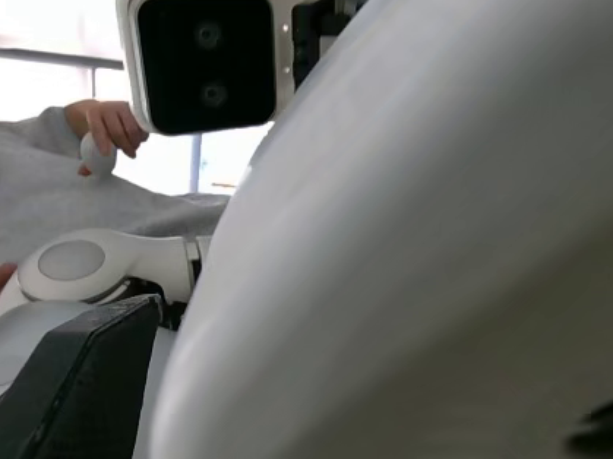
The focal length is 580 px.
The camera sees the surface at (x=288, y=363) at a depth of 61 mm.
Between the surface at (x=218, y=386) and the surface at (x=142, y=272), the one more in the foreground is the surface at (x=218, y=386).
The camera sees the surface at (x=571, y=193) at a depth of 53 mm.
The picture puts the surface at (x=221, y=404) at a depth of 65 mm.
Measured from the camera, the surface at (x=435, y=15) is 72 mm away.
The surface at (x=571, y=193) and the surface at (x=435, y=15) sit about 32 mm from each other.
